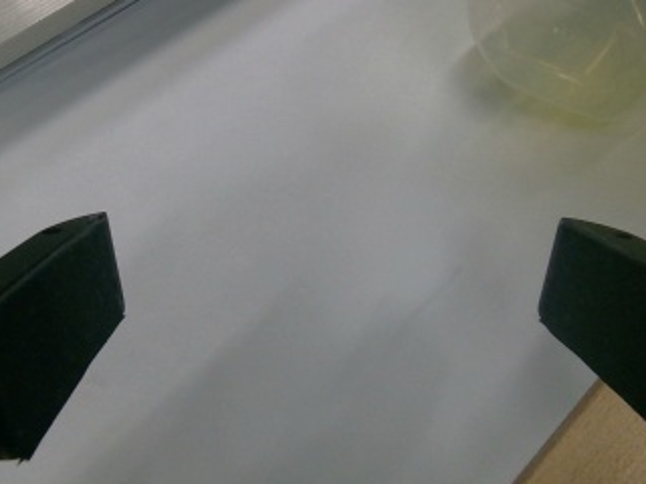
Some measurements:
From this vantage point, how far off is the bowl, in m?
0.178
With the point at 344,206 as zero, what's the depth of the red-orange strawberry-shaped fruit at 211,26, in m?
Can't see any red-orange strawberry-shaped fruit.
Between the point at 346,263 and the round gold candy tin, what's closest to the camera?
Not visible.
